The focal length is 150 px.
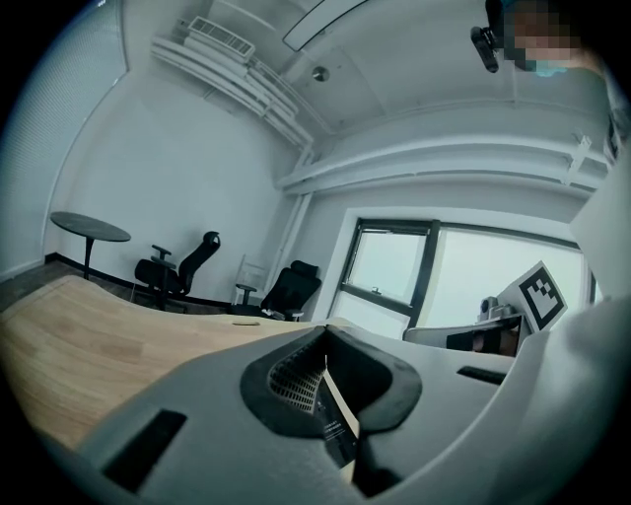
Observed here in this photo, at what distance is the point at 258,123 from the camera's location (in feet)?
5.891

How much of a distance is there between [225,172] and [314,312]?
2129mm

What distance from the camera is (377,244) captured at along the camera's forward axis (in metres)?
1.723

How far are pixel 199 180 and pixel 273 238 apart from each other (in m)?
1.332

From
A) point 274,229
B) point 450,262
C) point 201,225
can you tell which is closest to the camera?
point 450,262

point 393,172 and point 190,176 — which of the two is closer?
point 393,172

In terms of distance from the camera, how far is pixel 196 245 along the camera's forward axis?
1575mm

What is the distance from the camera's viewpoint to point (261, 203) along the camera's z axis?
2118 millimetres

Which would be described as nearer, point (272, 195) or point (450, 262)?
point (450, 262)

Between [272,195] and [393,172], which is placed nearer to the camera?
[393,172]

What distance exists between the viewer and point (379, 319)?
1443mm

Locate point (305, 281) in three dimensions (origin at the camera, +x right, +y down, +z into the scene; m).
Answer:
(-0.165, 0.327, 1.658)

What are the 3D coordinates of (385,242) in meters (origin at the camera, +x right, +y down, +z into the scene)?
(0.767, -0.122, 1.647)

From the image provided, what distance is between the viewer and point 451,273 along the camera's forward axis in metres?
1.115

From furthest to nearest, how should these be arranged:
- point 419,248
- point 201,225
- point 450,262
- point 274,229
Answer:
point 274,229 > point 201,225 > point 419,248 > point 450,262

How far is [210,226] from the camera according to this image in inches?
65.59

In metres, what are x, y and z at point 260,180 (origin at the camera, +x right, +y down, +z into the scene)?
(-0.889, -1.083, 2.040)

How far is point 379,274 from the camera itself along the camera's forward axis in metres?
1.605

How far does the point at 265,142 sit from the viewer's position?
1.953 metres

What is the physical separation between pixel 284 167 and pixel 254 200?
0.788m

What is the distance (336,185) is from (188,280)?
1.931 metres

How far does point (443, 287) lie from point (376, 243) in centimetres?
87.5

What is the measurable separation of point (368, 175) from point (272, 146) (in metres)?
1.714
